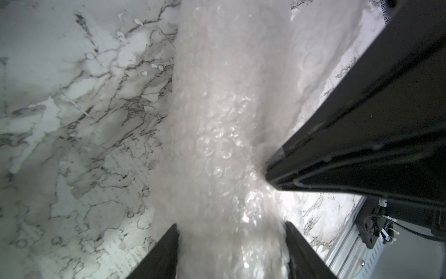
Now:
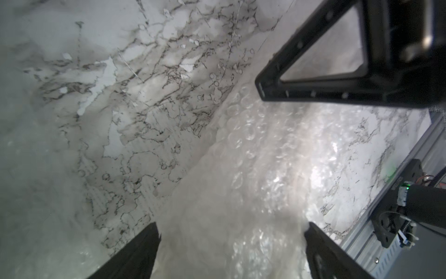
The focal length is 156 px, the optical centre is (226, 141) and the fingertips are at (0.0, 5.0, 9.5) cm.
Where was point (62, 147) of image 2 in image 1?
out of view
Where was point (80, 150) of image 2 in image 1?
[19, 216]
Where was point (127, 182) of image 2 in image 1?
[85, 241]
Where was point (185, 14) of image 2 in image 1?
[144, 35]
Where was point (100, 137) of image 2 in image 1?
[45, 195]
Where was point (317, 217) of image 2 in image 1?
[302, 230]
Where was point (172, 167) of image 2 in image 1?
[140, 214]
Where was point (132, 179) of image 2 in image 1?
[92, 236]
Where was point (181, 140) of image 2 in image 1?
[149, 181]
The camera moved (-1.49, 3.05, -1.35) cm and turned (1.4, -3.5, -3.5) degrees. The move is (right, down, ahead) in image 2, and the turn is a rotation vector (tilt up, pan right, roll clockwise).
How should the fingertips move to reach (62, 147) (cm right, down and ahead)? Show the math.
Same point in image 1: out of view, so can't triangulate
Depth ≈ 11.0 cm
Right of the camera = (x - centre x) × depth / focal length = (62 - 226) × 11.0 / 156 = -11.6 cm
Down from the camera = (y - centre y) × depth / focal length = (147 - 141) × 11.0 / 156 = 0.4 cm
From the fingertips = (right, down, depth) - fingertips = (-11.6, 0.4, 11.0) - (0.0, 5.0, 9.5) = (-11.6, -4.6, 1.5) cm
If I closed now, would that point be between the fingertips? no
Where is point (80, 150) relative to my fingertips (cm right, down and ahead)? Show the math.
Same point in image 1: (19, 216)
Lens distortion: small
Without the rotation = (19, 216) rotated by (-1.4, 3.5, 3.5) degrees = (38, 203)
Shift in y = 203 - 150 = 53 px
Pixels from centre = 203 - 141 = 62 px
Depth = (focal length × move down - pixels from centre × move ahead) / shift = (156 × 3.05 - 62 × (-1.35)) / 53 = (475.8 - (-83.7)) / 53 = 559.5 / 53 = 10.6 cm
Right of the camera = (x - centre x) × depth / focal length = (80 - 226) × 10.6 / 156 = -9.9 cm
Down from the camera = (y - centre y) × depth / focal length = (150 - 141) × 10.6 / 156 = 0.6 cm
From the fingertips = (right, down, depth) - fingertips = (-9.9, 0.6, 10.6) - (0.0, 5.0, 9.5) = (-9.9, -4.4, 1.1) cm
If I closed now, would that point be between the fingertips? no
